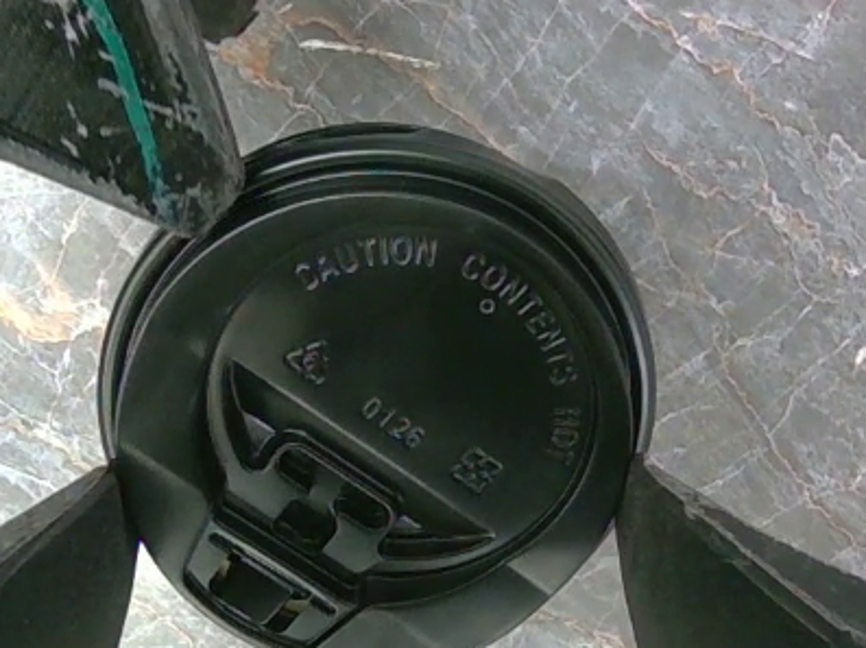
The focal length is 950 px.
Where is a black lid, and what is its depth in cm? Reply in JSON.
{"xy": [380, 398], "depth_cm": 14.1}
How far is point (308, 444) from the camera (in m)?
0.142
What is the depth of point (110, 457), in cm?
14.5
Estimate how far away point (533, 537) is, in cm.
14.7
